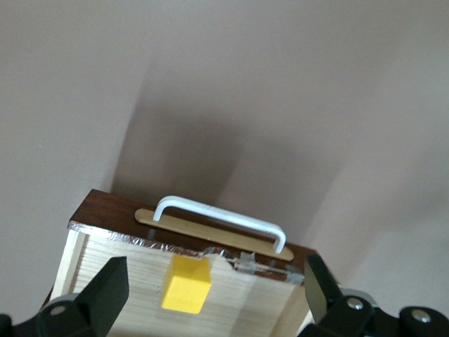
How far in front of the tool tip does the yellow block sit along the gripper's pointing direction, ignoring sideways offset (cm)? Leave out the unit.
Answer: 17.4
Along the direction of approach, how far does the handle lie ahead of the tips (cm)? Leave out the unit.
Answer: 17.3
How far is the yellow block displaced sideways from the gripper fingers (cm)? Leave out the unit. Positive means right.
Answer: -4.6
Relative to the gripper, is the handle on the left? Return a boolean.
Answer: True
From the wrist camera's point of view, how high or low is the yellow block relative to the gripper's aim (cm)? Leave out the unit. Positive means up.
Answer: -11.4
